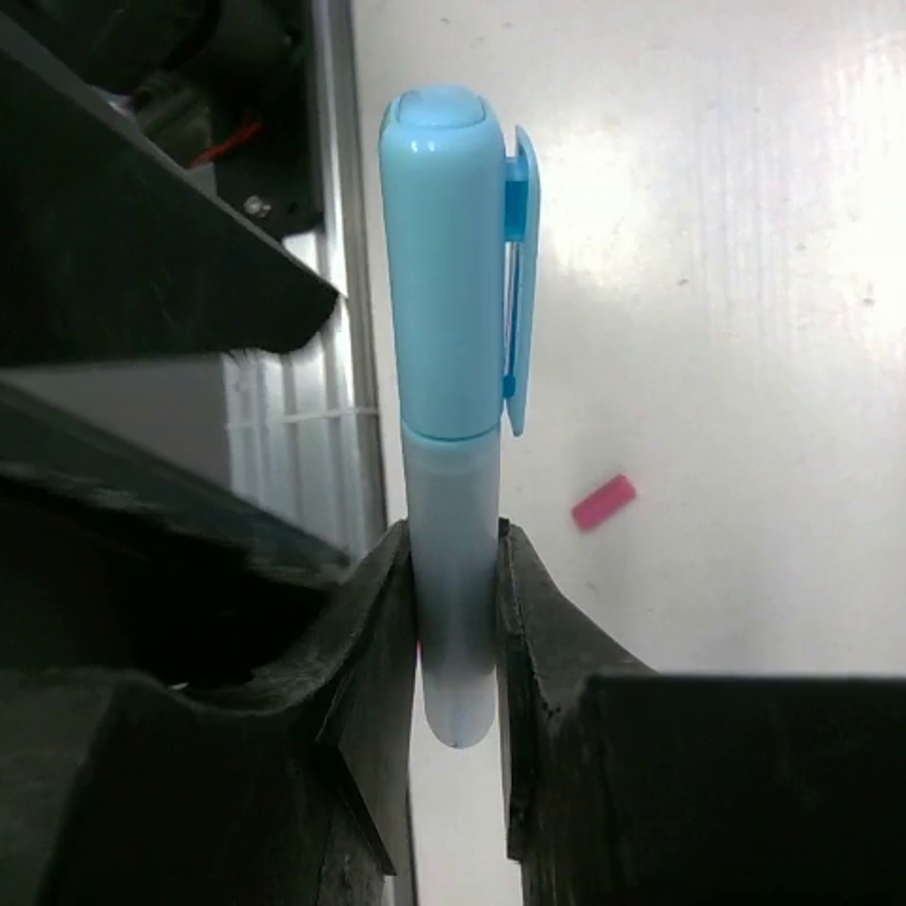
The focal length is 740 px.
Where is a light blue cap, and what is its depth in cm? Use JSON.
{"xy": [459, 199], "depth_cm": 8.1}
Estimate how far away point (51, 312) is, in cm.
11.8
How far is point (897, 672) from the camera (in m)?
0.308
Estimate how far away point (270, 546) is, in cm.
10.2
